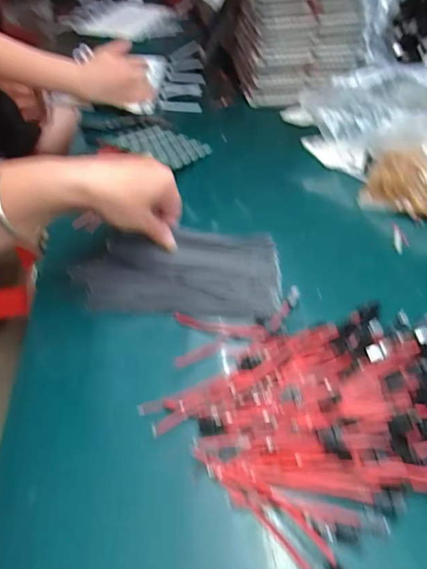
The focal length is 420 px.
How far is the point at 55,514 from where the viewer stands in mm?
263

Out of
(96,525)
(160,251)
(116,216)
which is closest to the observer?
(96,525)

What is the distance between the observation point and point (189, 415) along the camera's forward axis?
32.0 centimetres

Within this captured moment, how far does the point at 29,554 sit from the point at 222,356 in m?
0.19

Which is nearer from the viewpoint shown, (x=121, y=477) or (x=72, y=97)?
(x=121, y=477)

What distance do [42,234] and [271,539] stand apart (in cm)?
47.6

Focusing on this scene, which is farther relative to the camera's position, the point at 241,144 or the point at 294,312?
the point at 241,144

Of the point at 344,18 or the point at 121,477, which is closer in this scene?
the point at 121,477

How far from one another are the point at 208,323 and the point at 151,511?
0.16 metres

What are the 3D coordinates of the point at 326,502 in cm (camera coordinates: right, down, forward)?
(7.3, 14.2, 27.9)

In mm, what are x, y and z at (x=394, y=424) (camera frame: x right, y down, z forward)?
(127, 98, 299)

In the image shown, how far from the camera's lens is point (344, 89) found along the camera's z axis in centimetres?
63.5

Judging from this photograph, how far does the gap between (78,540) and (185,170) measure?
1.465 ft

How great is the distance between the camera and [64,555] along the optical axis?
9.88 inches

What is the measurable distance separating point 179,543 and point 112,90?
0.67 meters

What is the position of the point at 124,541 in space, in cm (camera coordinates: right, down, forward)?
(-5.4, 15.5, 25.9)

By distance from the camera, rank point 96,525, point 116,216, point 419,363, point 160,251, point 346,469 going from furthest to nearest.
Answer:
point 160,251 → point 116,216 → point 419,363 → point 346,469 → point 96,525

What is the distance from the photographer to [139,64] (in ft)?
2.51

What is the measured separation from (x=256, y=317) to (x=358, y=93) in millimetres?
418

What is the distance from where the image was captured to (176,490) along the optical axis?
0.28 meters

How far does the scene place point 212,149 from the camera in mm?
648

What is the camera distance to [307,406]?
312 millimetres

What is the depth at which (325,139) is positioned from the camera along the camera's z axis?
0.68 m
